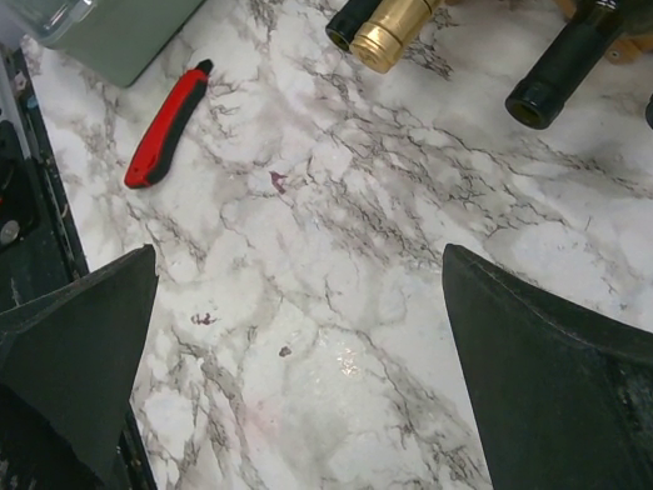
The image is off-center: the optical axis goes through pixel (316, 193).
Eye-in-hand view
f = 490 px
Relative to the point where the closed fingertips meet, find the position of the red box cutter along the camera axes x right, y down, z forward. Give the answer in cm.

(-15.8, -4.7, 33.4)

